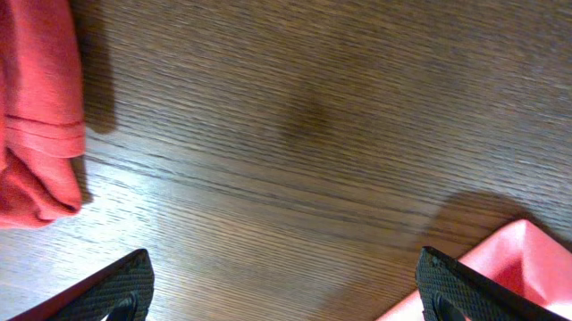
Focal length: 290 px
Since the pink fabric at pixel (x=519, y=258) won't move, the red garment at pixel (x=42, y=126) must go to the right in the image to meet it.
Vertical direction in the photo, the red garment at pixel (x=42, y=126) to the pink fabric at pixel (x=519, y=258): down.
